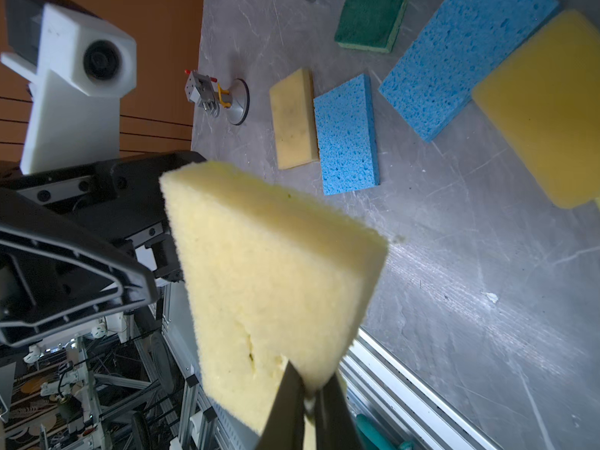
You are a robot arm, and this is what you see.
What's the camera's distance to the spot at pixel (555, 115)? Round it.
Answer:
17 centimeters
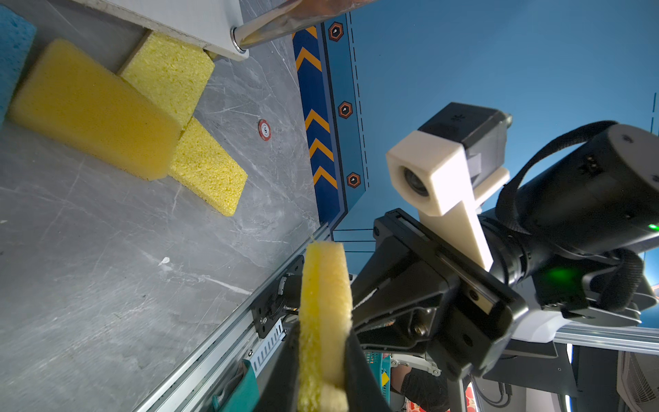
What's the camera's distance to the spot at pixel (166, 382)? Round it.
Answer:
27 centimeters
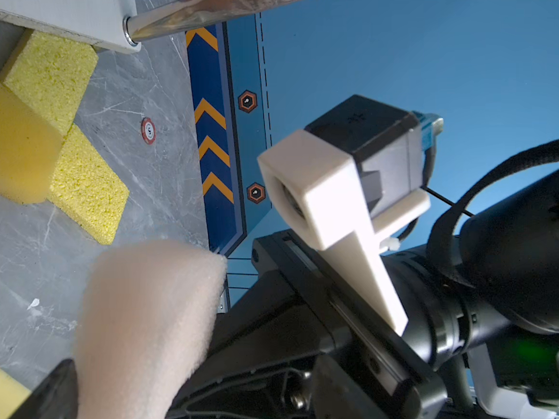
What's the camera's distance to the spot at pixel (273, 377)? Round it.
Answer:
16 centimeters
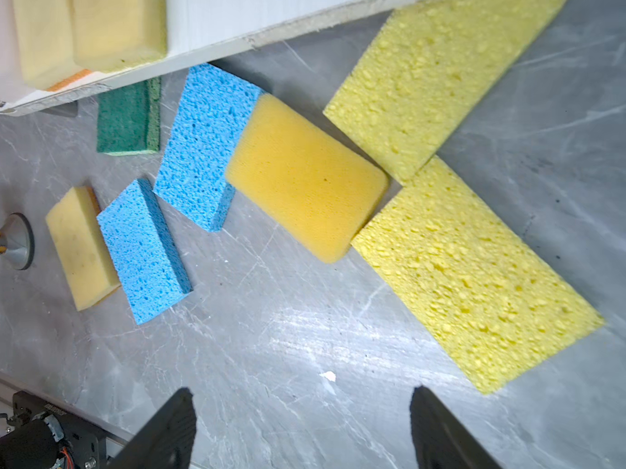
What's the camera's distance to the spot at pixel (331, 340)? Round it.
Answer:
25 centimeters
